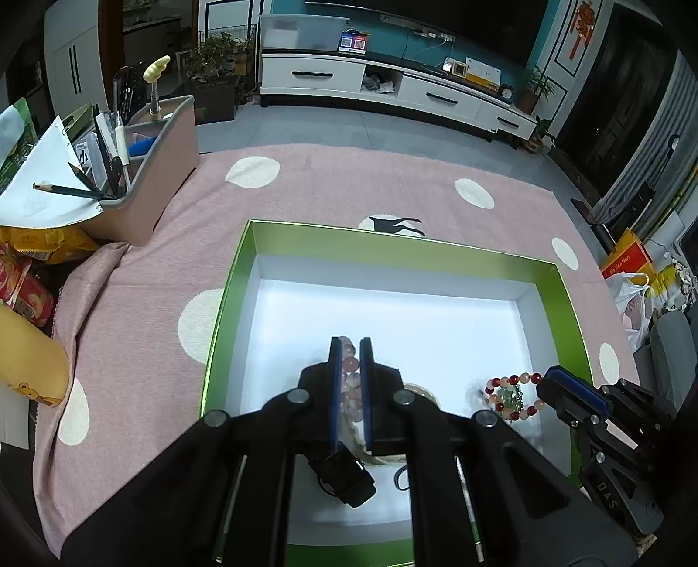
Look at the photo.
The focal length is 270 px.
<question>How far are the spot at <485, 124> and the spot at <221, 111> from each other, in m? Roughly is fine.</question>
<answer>My estimate is 1.77m.</answer>
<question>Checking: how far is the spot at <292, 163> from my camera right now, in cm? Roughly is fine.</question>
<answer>33cm.</answer>
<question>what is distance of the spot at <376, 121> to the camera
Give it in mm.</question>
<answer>Maybe 1457mm.</answer>
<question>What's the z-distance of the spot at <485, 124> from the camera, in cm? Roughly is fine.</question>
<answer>Depth: 155cm.</answer>
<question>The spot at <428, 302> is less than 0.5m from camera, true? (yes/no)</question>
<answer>yes</answer>
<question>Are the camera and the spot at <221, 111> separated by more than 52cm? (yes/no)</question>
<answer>yes</answer>
